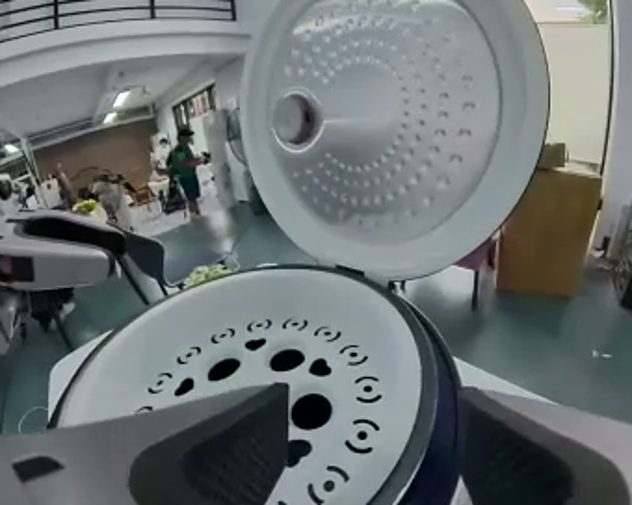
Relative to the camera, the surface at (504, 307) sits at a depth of 4.6 feet.
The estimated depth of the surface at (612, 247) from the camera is 4.8 feet.
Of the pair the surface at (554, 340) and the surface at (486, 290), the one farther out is the surface at (486, 290).
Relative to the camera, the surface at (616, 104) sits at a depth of 4.0 feet.
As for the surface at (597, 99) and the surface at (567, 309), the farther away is the surface at (597, 99).
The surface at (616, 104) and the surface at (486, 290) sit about 6.0 feet from each other.
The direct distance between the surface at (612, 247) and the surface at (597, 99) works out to 4.2 feet.
